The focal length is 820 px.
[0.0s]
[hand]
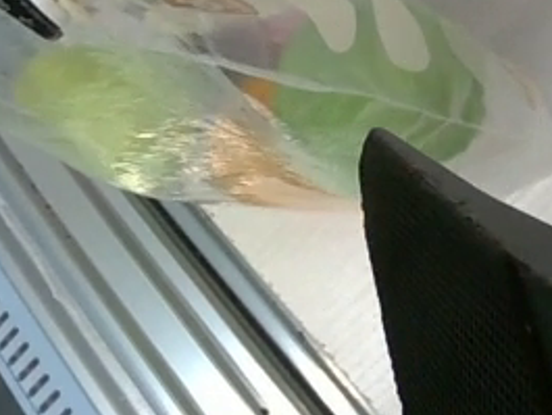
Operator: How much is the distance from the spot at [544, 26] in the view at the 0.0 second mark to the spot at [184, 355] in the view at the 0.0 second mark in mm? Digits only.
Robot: 235
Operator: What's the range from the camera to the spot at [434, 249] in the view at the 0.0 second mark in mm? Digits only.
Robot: 120
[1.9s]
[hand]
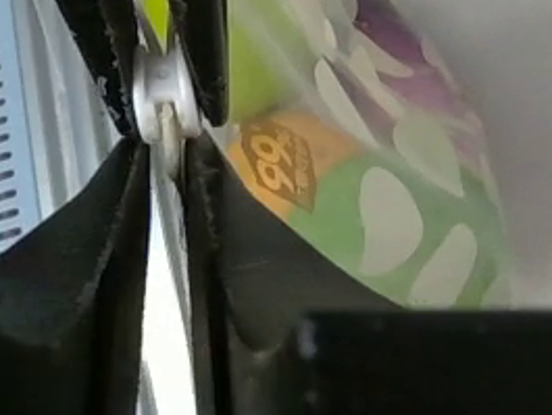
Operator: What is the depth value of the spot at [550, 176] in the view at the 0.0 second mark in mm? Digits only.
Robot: 371
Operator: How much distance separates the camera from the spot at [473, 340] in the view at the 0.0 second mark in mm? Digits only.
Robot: 106
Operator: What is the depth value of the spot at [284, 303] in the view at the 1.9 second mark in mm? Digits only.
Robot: 80
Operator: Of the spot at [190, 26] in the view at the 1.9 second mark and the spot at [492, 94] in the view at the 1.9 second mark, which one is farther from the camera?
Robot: spot at [492, 94] in the view at the 1.9 second mark
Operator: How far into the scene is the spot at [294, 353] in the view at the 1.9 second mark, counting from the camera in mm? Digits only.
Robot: 43
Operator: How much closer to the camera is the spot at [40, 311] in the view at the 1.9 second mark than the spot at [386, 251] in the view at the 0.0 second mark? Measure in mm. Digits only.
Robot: 73
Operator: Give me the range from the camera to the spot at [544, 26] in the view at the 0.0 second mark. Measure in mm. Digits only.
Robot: 372
